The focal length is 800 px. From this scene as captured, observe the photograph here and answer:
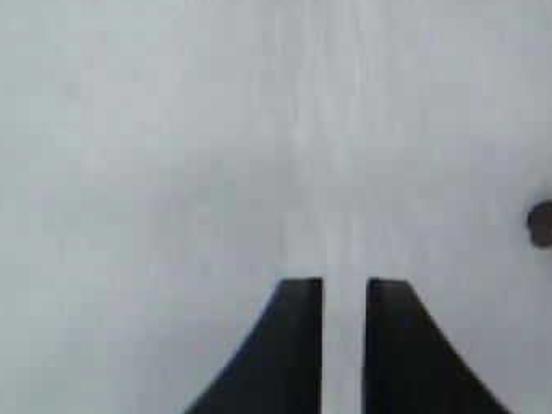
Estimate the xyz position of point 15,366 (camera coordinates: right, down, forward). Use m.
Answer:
(-0.090, 0.055, 0.296)

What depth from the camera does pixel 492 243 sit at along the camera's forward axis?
1.016ft

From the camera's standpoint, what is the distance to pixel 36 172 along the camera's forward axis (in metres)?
0.289

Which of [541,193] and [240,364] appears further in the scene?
[541,193]

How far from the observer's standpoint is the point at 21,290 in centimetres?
29.3

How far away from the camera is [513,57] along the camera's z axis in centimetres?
30.2

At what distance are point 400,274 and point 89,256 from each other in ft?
0.375

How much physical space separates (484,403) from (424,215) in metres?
0.225

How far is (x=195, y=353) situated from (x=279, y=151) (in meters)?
0.080

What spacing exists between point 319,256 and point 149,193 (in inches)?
2.63

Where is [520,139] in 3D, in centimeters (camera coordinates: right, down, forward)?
(9.6, -2.6, 30.6)

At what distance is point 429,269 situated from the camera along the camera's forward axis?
308mm

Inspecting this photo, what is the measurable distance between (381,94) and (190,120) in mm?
72

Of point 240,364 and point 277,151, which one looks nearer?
point 240,364

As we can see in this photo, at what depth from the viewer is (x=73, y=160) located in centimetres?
29.0

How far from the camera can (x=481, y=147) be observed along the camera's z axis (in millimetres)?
305

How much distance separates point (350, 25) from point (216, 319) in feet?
0.394

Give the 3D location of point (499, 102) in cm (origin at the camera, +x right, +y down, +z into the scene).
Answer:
(8.7, -4.0, 30.4)

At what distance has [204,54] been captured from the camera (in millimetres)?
290

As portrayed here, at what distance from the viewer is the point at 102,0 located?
0.933ft

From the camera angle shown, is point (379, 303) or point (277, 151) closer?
point (379, 303)
